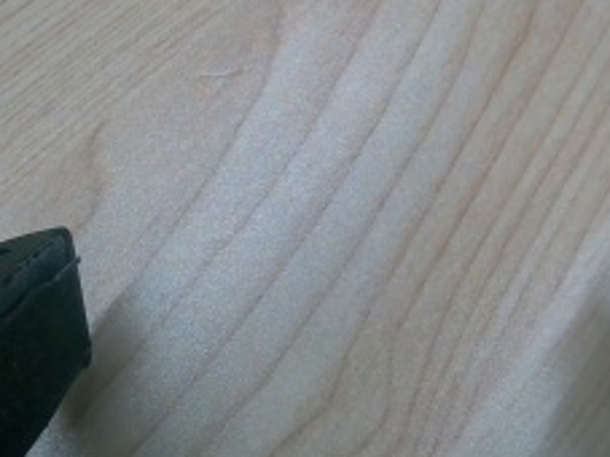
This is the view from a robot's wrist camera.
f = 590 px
[request] If I'm looking through this camera, how far away is the spot at (x=420, y=267) in millimeters?
[reply] 101
[request] Estimate the camera's range to the spot at (x=248, y=315). I need it in millimeters.
[reply] 98
[request] Is the spot at (x=44, y=409) further back in the scene than the spot at (x=135, y=331)? (Y/N)
[reply] N
[request] i need the depth for the spot at (x=202, y=358)
I need it in millimeters.
[reply] 95
[request] Depth estimate for the spot at (x=390, y=130), please. I need it in millimeters.
[reply] 114
[request] Find the depth of the spot at (x=192, y=248). I need it in millimeters.
[reply] 104
